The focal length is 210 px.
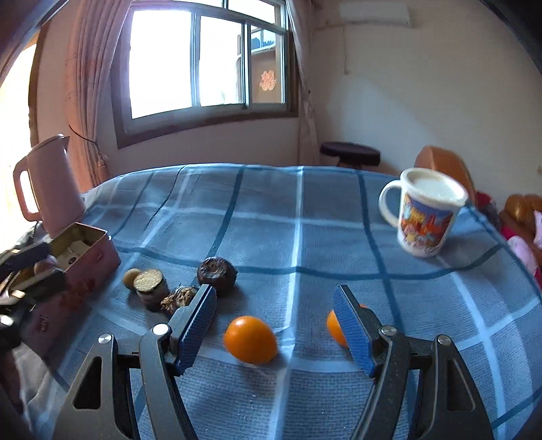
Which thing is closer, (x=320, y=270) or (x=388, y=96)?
(x=320, y=270)

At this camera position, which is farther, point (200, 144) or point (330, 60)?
point (330, 60)

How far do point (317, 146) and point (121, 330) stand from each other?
2.409 meters

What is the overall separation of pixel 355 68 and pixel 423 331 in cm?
250.0

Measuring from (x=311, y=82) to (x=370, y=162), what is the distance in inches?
45.67

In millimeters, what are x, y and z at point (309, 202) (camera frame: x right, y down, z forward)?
(56, -48, 314)

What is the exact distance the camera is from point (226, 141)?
1.480 meters

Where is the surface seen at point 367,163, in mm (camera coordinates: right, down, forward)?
(860, -638, 1684)

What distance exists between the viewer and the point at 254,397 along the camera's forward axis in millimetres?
112

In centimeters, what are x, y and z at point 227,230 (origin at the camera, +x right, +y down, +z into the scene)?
(-6.4, -0.4, 28.4)

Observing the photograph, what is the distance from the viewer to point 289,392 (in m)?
0.113

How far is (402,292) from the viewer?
185 millimetres

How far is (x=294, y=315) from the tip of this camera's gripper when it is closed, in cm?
5.7

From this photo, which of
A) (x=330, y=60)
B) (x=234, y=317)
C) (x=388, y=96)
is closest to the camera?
(x=234, y=317)

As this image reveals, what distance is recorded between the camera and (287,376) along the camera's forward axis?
12.3 centimetres

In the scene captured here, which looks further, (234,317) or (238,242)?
(238,242)

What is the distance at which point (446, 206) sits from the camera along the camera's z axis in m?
0.173

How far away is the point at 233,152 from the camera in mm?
1579

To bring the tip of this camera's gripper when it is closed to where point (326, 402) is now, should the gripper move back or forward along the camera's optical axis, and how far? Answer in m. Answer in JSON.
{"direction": "back", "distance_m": 0.023}

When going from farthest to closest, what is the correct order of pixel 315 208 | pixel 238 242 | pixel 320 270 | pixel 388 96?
pixel 388 96 → pixel 315 208 → pixel 238 242 → pixel 320 270

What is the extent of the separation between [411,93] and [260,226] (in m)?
2.269

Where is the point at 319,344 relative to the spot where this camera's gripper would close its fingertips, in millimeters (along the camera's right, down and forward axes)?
(36, 53, 18)

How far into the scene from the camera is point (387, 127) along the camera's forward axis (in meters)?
1.756

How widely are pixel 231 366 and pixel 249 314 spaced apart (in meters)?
0.053

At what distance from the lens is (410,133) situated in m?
1.621

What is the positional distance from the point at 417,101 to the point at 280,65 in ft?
4.847

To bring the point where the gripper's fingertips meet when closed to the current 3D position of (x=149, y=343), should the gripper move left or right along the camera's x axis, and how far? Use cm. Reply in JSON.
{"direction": "left", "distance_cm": 4.9}
